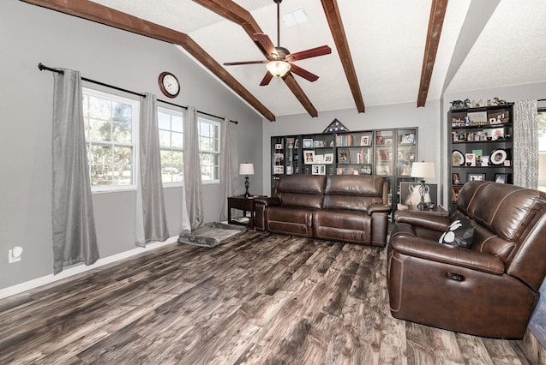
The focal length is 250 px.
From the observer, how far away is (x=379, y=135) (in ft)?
18.0

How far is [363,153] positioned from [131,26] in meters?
4.75

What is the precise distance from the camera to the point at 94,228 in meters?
2.86

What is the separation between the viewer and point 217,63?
450 cm

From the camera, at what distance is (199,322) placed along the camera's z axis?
187 centimetres

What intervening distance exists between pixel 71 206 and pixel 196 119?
2.31 m

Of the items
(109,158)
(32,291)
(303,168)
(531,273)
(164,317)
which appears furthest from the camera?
(303,168)

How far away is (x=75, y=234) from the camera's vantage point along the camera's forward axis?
2.71 m

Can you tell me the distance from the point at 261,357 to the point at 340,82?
469cm

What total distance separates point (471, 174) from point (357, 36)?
2.94m

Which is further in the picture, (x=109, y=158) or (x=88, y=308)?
(x=109, y=158)

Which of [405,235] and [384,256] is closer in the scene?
[405,235]

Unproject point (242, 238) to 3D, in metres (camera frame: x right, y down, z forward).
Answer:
(-0.51, 0.93, 4.11)

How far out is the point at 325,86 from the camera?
197 inches

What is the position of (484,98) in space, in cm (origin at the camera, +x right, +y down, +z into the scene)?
(344, -137, 404)

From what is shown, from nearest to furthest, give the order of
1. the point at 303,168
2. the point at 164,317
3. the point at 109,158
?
1. the point at 164,317
2. the point at 109,158
3. the point at 303,168

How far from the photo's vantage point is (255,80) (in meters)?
5.01

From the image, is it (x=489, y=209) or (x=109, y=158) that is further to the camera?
(x=109, y=158)

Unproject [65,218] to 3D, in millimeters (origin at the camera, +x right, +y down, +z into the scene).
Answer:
(-2178, 373, 2622)

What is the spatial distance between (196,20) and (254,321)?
148 inches

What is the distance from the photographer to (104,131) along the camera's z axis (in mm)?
3119

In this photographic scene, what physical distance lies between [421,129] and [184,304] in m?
5.33

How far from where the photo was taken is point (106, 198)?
10.1ft
